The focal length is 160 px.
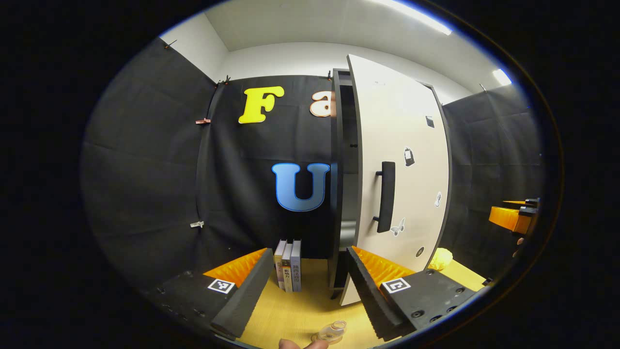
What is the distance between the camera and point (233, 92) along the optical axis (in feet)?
2.744

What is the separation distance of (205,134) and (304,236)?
0.954 meters

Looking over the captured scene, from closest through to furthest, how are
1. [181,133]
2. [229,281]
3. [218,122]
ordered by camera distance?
[229,281] → [181,133] → [218,122]

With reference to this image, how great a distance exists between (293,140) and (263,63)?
0.834 meters

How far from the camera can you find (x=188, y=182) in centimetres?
70.3

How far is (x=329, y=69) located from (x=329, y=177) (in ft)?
3.090

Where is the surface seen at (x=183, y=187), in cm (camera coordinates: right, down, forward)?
(-70.5, 7.2, 66.4)

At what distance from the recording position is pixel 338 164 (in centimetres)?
39.4

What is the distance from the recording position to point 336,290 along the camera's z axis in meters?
0.440

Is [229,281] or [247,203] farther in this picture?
[247,203]

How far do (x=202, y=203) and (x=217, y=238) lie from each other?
0.947 ft

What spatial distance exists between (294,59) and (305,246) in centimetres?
155.7

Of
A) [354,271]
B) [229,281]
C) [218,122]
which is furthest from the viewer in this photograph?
[218,122]

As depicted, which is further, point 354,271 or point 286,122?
point 286,122

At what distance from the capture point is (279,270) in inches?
19.35

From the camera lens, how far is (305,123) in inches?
34.02

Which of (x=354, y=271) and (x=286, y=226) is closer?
(x=354, y=271)

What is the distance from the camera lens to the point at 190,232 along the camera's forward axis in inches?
26.17

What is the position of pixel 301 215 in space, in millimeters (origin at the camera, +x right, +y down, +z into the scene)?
(-41, 253, 849)

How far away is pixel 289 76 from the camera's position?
2.862ft

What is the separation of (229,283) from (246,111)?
101.0cm

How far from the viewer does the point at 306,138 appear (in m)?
0.860

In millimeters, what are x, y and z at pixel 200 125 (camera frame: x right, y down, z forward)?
(-697, -370, 767)
